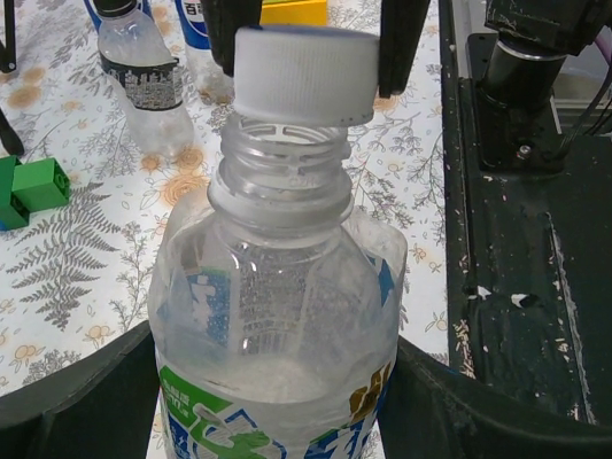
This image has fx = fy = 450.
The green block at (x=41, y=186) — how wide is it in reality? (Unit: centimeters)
5.0
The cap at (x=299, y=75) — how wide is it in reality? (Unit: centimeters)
1.7
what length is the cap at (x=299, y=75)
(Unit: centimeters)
2.7
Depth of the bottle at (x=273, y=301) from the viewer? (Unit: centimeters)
9.8
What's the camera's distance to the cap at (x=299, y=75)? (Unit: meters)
0.079
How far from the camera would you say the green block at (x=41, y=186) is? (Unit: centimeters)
40.5
